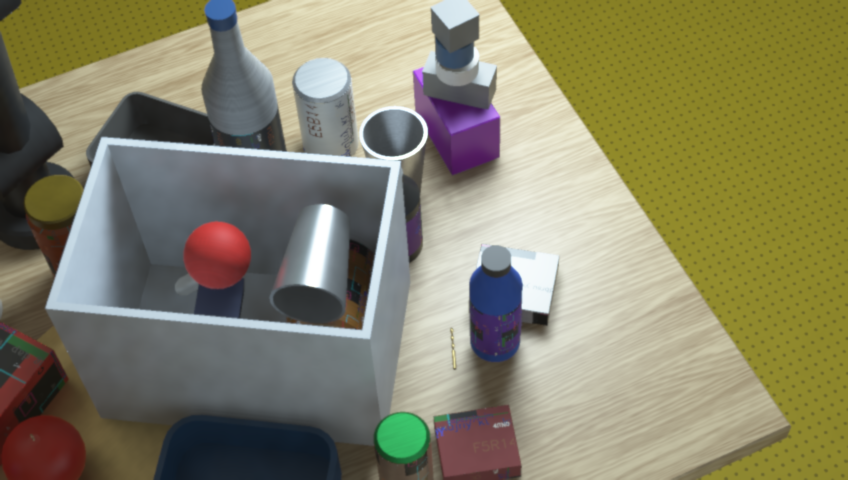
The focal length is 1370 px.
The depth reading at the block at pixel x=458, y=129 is 154 cm.
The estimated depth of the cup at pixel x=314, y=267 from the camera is 129 cm.
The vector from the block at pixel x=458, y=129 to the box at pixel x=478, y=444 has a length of 37 cm.
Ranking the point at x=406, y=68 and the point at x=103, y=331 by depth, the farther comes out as the point at x=406, y=68.
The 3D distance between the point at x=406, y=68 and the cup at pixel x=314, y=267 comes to 47 cm.
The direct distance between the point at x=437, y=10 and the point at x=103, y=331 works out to 49 cm.
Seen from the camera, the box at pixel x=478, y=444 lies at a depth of 137 cm.
